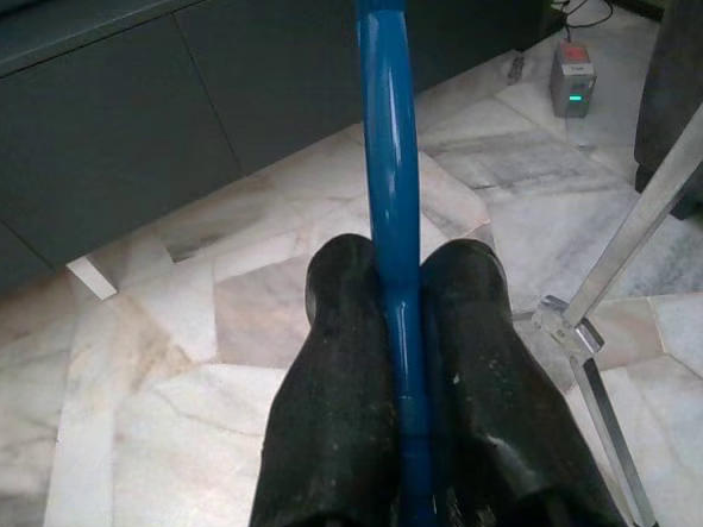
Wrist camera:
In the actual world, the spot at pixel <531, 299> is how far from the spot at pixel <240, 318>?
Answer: 54.8 cm
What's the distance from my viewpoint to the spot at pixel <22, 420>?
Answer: 88.4 cm
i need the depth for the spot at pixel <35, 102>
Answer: 61.8 cm
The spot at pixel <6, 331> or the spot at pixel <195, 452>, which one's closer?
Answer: the spot at pixel <195, 452>
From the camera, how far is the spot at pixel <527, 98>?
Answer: 117.0 cm
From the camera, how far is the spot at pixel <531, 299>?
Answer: 85.5 cm
